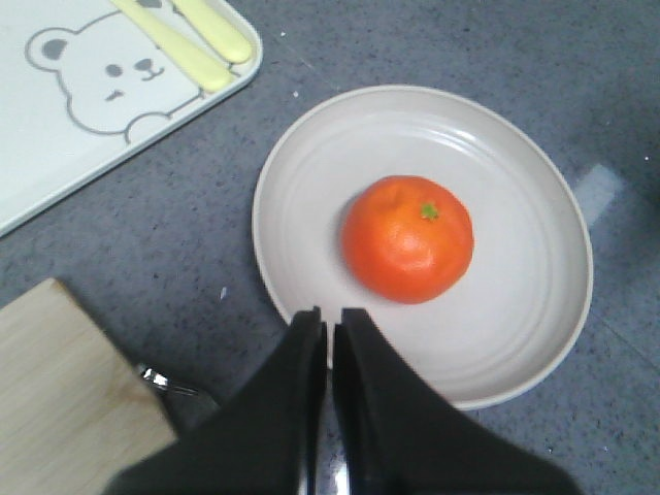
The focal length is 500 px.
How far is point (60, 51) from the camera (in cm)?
32.1
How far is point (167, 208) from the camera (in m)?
0.295
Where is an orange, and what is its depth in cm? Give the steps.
Pixel: (406, 229)
Edges: (361, 193), (452, 284)
Apparent size = √((452 − 361)² + (284 − 193)²) = 129 px
Real size ≈ 6.6 cm
Distance from the camera = focal length × real size ÷ apparent size = 500 × 6.6 ÷ 129 = 25.6 cm
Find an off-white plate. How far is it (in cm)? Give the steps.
Pixel: (482, 342)
Edges: (269, 156), (586, 315)
Apparent size = √((586 − 269)² + (315 − 156)²) = 355 px
Real size ≈ 19.9 cm
Distance from the camera = focal length × real size ÷ apparent size = 500 × 19.9 ÷ 355 = 28.0 cm
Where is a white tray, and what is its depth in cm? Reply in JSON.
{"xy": [65, 131], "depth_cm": 29.9}
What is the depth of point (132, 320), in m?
0.266
